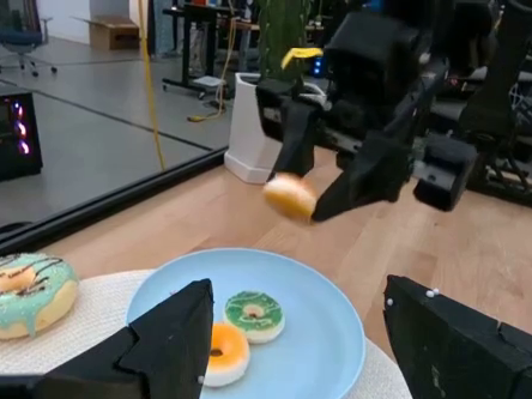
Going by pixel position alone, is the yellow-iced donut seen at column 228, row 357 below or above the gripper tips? below
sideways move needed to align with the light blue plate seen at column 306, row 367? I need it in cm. right 2.5 centimeters
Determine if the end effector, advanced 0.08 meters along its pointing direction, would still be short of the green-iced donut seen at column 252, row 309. yes
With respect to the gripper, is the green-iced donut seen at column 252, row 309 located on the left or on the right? left
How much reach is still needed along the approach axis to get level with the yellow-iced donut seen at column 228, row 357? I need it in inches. 5.0 inches
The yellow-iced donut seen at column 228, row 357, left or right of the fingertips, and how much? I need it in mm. left 33 millimeters
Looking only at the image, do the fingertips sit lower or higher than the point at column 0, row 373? higher
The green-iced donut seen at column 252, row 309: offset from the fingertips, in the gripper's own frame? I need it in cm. left 1.7 centimeters, down 12.4 centimeters, forward 18.0 centimeters
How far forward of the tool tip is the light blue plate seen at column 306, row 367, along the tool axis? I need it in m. 0.144 meters
